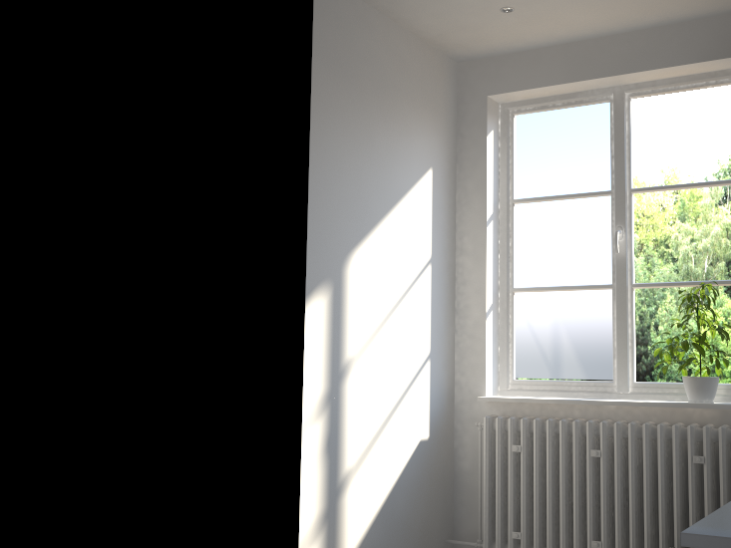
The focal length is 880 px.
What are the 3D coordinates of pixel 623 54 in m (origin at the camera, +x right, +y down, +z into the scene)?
(1.23, -1.05, 4.14)

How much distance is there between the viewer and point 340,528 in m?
3.59

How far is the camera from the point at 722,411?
374 centimetres

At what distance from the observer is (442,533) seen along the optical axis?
429cm

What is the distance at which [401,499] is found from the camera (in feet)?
13.1

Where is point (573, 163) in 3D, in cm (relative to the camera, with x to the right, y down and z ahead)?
(106, -56, 443)

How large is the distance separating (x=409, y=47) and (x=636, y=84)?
1.13 metres

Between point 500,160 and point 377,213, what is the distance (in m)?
1.01

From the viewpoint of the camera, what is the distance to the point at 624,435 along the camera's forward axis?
3856 millimetres

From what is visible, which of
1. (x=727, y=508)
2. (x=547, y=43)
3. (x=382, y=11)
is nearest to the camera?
(x=727, y=508)

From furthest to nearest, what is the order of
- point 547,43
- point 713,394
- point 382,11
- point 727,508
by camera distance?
point 547,43 → point 382,11 → point 713,394 → point 727,508

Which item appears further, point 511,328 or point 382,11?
point 511,328

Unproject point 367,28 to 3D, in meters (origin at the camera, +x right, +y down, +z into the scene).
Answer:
(0.01, -1.09, 3.91)

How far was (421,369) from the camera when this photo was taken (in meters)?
4.19

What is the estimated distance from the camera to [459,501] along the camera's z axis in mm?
4387

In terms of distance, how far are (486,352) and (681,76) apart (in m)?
1.63

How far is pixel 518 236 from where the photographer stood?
4556mm

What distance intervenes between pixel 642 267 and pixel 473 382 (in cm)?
797

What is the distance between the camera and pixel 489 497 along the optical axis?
4152mm

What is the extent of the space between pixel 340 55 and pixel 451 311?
1.44m

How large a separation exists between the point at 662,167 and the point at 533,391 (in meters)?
8.34

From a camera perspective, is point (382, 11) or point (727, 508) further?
point (382, 11)

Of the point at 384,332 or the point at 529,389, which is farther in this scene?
the point at 529,389
